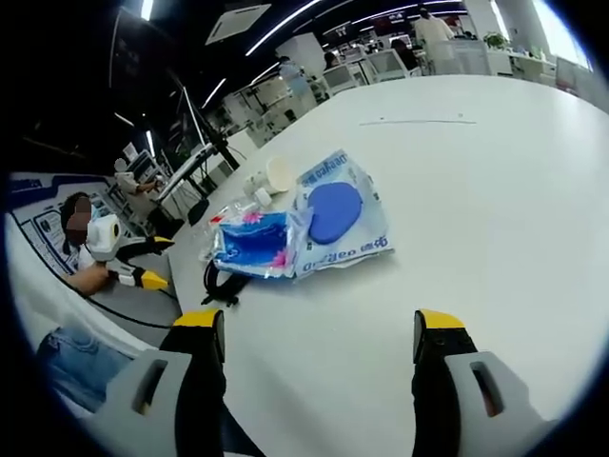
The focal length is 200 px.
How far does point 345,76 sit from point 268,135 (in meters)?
2.564

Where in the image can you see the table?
(495, 190)

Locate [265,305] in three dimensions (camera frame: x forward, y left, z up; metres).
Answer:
(0.212, 0.057, -0.096)

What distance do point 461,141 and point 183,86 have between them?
845 mm

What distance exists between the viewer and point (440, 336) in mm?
68

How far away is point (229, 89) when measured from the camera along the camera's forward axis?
3.933 metres

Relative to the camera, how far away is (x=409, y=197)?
0.225m

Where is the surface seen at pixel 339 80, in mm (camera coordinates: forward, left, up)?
(2420, -360, 2106)

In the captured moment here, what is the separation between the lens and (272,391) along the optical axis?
0.435 feet

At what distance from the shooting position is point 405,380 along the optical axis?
0.331 ft

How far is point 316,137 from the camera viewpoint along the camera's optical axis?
1.745ft

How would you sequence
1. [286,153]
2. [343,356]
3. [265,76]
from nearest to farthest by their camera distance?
1. [343,356]
2. [286,153]
3. [265,76]

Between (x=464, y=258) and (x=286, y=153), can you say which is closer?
(x=464, y=258)

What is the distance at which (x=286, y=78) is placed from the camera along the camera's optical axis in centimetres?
292.0

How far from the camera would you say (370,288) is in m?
0.172

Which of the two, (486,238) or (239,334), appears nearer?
(486,238)

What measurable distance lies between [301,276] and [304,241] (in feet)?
0.168

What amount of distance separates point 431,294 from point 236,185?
0.578 m

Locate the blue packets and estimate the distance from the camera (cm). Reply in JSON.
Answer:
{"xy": [328, 220], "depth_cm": 24.9}
